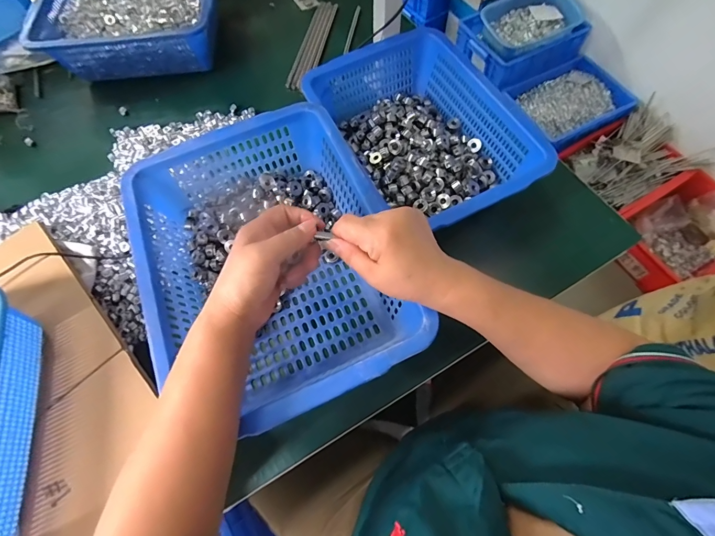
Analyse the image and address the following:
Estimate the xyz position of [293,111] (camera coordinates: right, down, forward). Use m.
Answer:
(-0.085, -0.207, 0.455)

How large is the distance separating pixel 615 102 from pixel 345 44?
134.4cm

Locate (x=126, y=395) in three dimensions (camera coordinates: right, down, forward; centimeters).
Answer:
(-24.7, 13.6, 36.7)

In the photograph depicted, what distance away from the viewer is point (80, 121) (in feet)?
2.020

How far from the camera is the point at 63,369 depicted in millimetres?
388

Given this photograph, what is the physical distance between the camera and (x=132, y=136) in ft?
1.922

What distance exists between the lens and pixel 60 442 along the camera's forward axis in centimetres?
35.2

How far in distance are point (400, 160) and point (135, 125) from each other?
478 mm

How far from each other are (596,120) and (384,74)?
1222mm

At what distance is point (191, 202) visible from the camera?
0.497 m

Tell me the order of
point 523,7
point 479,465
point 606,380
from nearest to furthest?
point 479,465
point 606,380
point 523,7

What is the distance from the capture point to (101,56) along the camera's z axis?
1.974 feet

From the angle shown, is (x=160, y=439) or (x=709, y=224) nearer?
(x=160, y=439)

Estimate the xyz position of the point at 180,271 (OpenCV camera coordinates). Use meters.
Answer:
(-0.224, 0.005, 0.435)

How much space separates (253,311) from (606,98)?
1780mm

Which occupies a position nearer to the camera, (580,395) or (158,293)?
(580,395)

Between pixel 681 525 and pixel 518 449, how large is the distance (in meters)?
0.098

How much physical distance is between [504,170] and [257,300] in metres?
0.390

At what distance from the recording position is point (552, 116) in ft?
4.557

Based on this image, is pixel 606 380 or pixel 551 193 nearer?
pixel 606 380

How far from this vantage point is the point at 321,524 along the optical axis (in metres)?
0.503

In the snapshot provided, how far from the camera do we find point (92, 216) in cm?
50.2

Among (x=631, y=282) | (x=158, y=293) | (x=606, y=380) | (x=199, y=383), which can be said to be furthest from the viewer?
(x=631, y=282)
